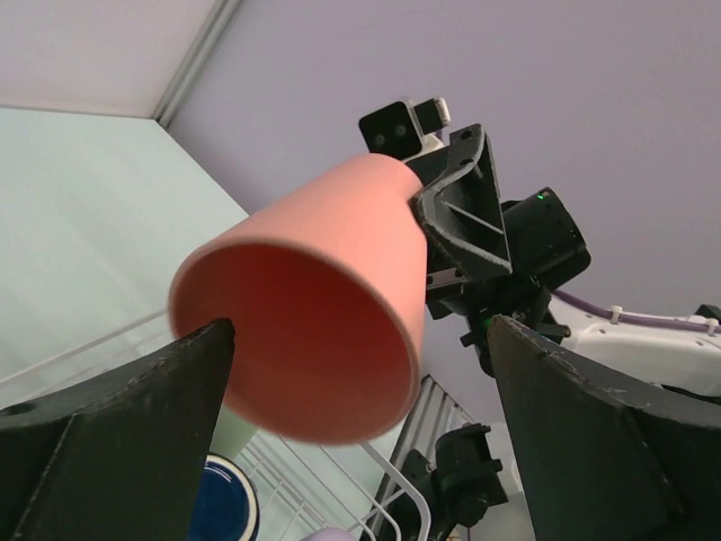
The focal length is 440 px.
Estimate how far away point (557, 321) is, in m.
0.381
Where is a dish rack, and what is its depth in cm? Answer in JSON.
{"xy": [311, 489], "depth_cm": 48.8}
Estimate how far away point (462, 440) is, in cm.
51.3
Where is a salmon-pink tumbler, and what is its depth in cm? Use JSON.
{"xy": [327, 331], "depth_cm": 19.1}
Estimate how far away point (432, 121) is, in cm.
33.0
